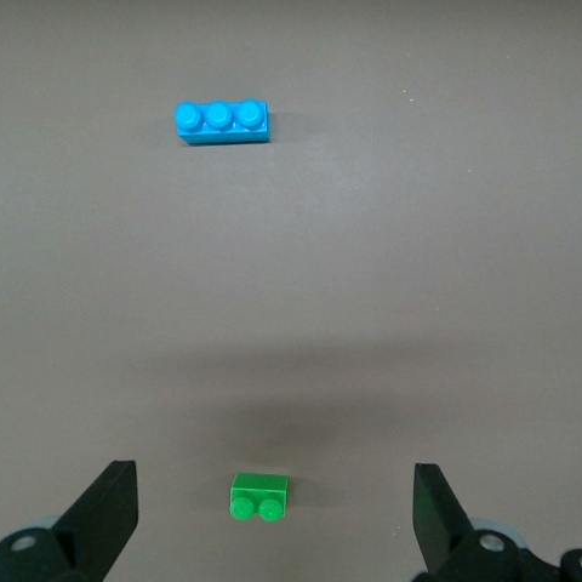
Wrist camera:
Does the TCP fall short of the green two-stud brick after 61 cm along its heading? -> nope
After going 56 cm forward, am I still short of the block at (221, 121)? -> nope
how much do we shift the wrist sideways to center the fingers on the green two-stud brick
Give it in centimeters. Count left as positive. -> 4.4
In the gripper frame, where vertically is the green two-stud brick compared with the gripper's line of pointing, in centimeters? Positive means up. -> -19.0
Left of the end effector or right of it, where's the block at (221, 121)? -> left
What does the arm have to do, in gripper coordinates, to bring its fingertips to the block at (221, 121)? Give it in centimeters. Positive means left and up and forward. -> [7.7, 21.2, 33.3]
